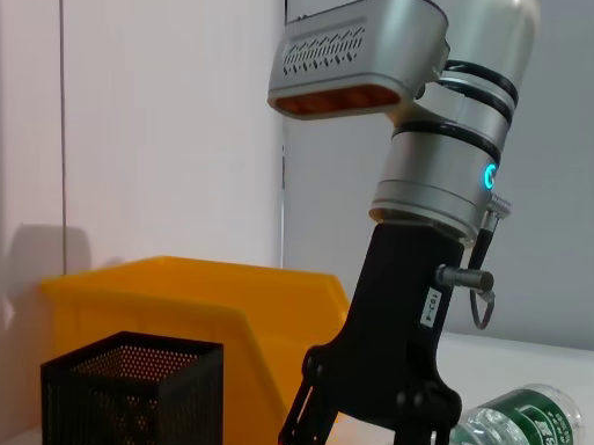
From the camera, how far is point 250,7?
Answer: It's 83.3cm away.
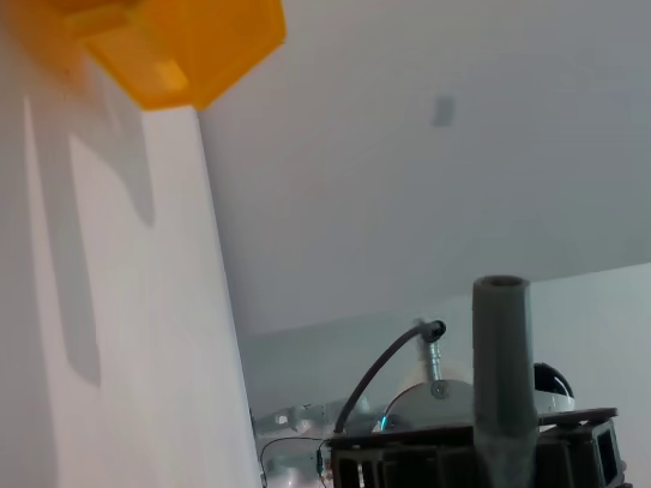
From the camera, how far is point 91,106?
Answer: It's 43.5cm away.
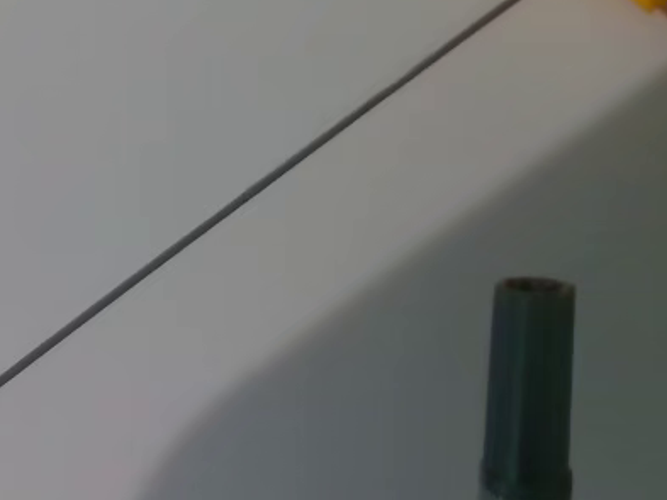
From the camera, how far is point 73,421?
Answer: It's 35.1cm away.
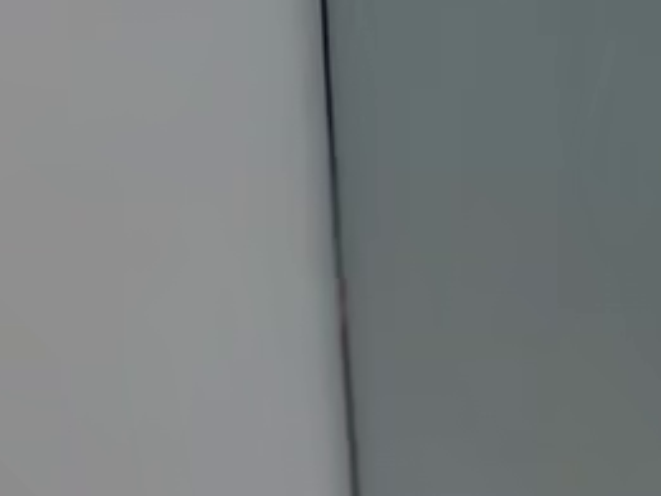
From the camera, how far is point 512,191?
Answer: It's 68.7cm away.
